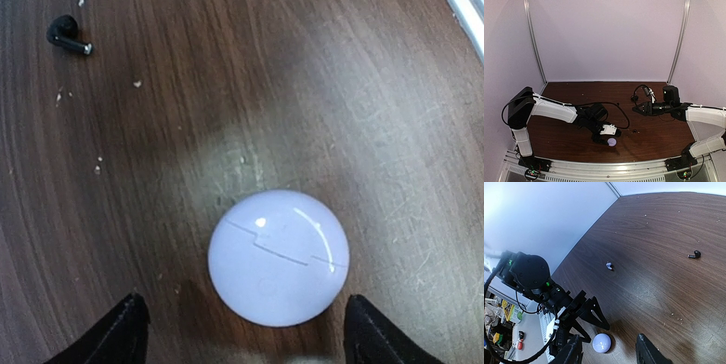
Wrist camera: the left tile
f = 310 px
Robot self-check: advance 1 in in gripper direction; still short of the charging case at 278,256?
no
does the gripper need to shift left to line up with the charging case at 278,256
no
